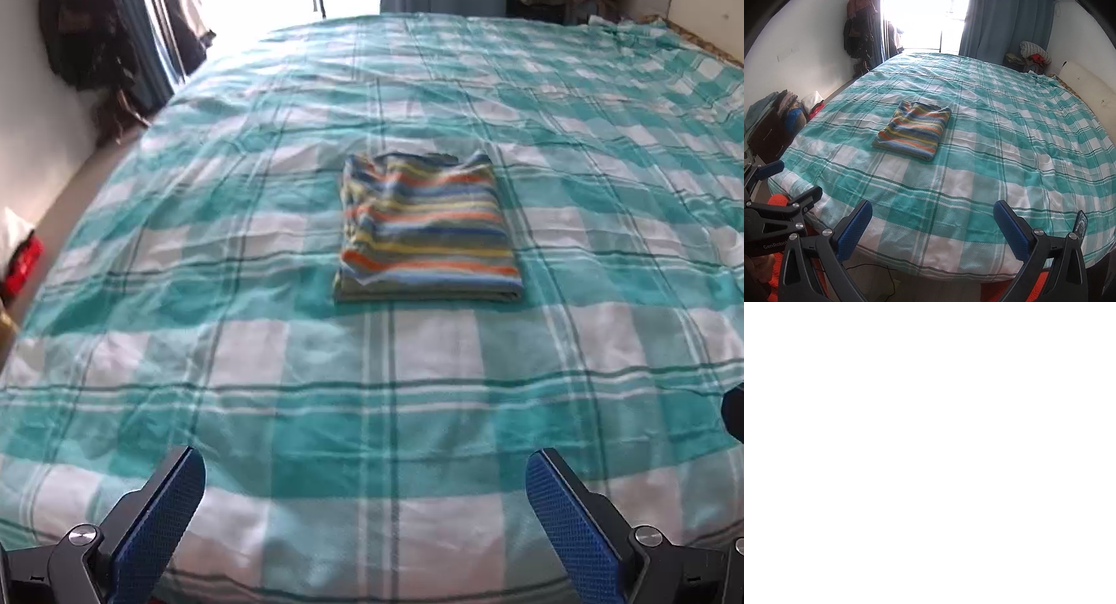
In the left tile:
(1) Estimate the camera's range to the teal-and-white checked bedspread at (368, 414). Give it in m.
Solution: The teal-and-white checked bedspread at (368, 414) sits about 0.298 m away.
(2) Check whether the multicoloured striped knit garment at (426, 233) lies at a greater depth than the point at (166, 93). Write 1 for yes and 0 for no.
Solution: 0
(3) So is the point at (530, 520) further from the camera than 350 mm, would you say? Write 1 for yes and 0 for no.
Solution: 0
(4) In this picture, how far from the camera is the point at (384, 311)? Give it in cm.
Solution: The point at (384, 311) sits about 36.4 cm away.
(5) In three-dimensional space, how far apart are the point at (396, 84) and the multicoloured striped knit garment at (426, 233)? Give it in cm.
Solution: Just about 48.7 cm.
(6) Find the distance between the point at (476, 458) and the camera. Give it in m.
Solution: Close to 0.269 m.
